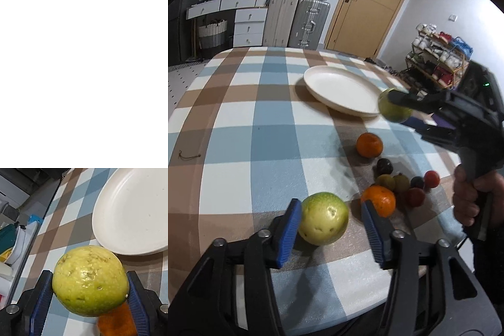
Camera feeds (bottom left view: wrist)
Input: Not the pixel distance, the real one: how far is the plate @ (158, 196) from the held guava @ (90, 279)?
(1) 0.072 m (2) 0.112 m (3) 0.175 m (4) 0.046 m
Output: 3
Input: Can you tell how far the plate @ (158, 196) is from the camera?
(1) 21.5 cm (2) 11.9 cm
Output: 1
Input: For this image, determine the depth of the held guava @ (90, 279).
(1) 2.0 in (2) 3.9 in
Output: 2
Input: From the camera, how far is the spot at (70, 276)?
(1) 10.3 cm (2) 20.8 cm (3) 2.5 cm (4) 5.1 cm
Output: 1
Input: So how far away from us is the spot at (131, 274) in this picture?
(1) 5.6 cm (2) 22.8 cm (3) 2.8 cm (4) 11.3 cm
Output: 4
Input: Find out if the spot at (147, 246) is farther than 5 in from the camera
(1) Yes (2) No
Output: 1
